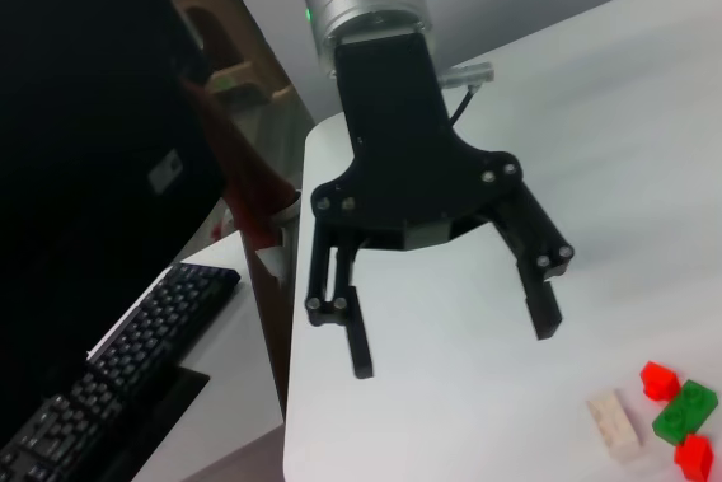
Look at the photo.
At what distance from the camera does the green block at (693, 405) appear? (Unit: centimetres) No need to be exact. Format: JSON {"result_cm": 37}
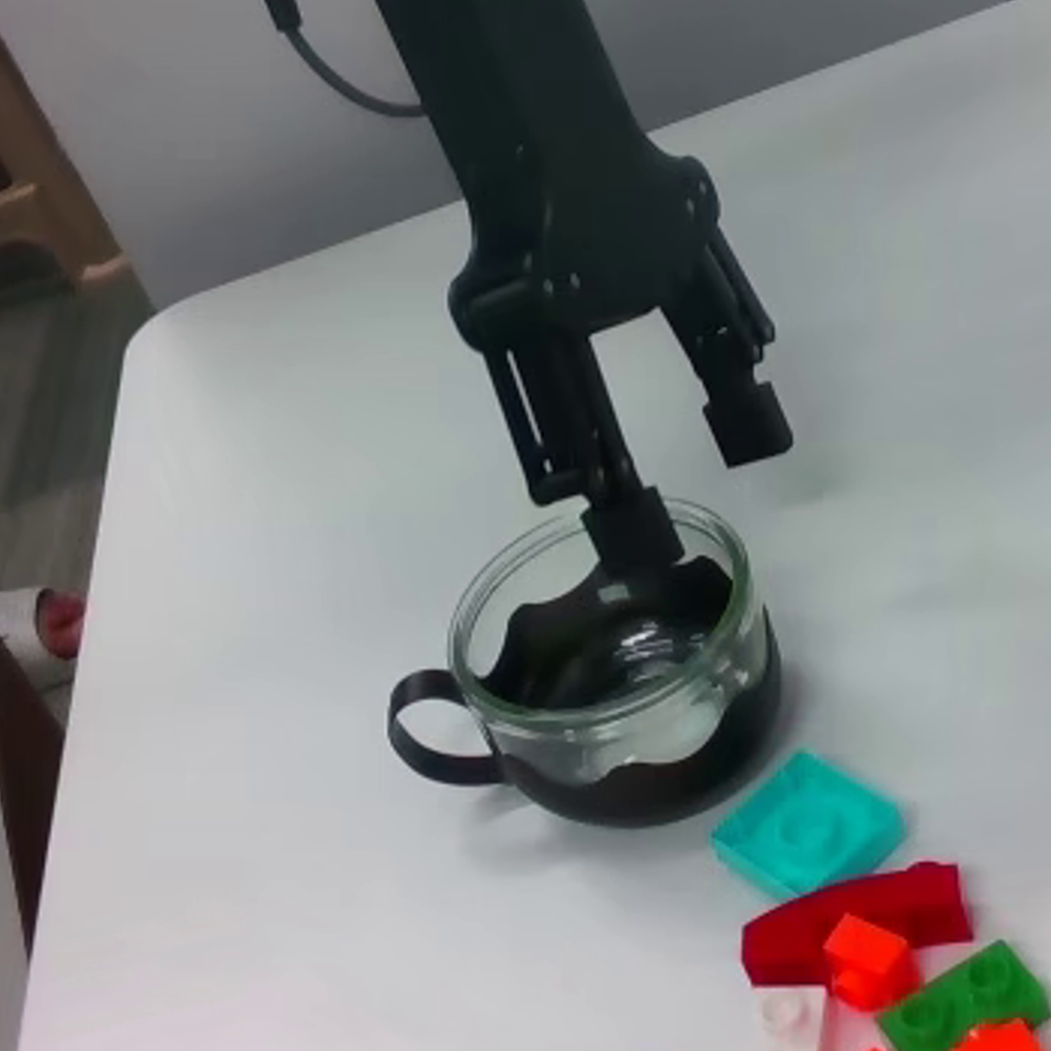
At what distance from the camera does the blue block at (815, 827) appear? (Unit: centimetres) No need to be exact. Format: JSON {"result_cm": 40}
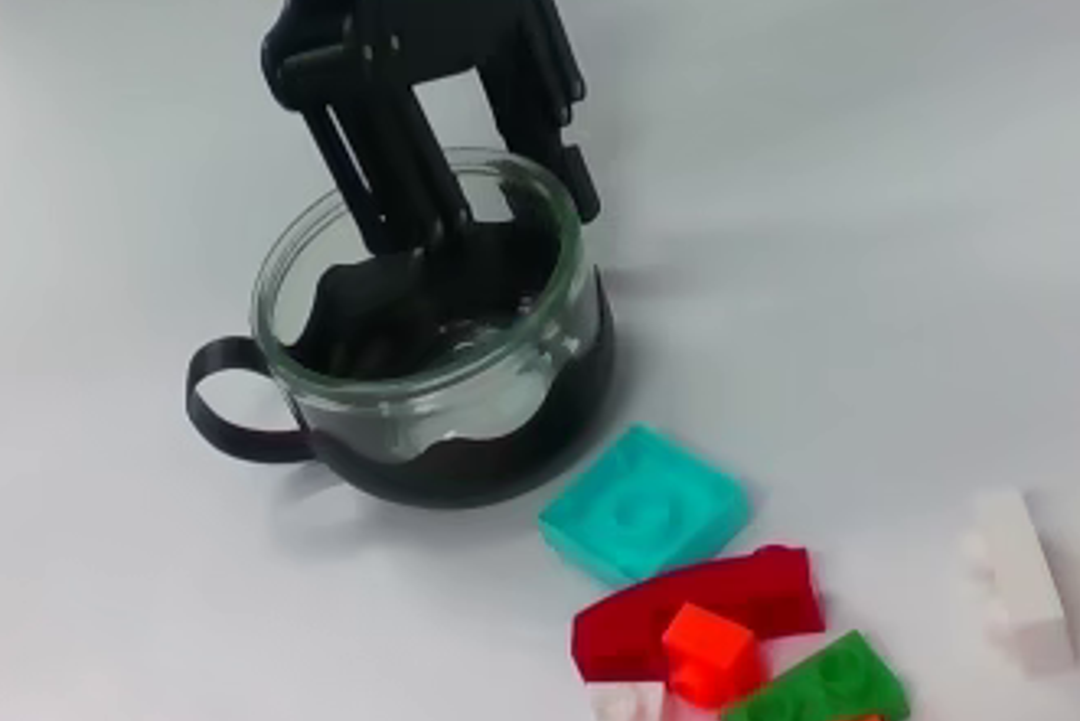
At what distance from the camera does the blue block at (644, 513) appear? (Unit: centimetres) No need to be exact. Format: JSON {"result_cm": 40}
